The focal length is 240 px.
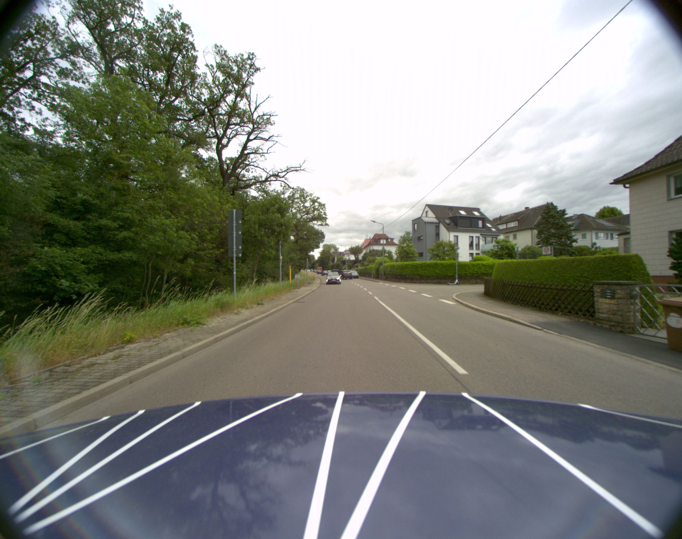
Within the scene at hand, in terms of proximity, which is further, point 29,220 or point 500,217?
point 500,217

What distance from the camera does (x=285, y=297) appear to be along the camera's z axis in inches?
583

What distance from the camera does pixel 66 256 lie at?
9.14m

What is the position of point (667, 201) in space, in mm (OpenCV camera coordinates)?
(16244, -3535, 11966)

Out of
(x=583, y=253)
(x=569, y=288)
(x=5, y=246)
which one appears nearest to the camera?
(x=569, y=288)

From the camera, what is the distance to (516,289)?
9.93 m

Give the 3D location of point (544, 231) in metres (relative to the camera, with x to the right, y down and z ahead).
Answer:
(33.38, -6.71, 39.51)

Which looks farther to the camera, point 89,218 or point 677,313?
point 89,218

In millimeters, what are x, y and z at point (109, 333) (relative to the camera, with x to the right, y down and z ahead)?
(-4613, 1221, 4743)

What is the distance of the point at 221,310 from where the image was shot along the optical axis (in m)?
8.61

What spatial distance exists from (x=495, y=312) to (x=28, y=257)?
15.1 m

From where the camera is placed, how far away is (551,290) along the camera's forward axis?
7338mm

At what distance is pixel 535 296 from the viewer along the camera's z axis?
8695 mm

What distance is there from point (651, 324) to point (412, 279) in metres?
22.0

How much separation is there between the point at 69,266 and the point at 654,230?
25.9 meters

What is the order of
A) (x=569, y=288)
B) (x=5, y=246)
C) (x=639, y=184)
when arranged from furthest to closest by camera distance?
(x=639, y=184) > (x=5, y=246) > (x=569, y=288)

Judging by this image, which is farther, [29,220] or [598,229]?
[598,229]

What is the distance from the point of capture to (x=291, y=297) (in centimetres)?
1505

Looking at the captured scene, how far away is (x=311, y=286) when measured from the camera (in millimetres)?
24491

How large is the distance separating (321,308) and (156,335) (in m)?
6.18

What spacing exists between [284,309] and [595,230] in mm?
64049

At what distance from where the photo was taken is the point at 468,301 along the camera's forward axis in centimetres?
1103

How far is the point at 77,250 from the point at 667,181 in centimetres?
2713
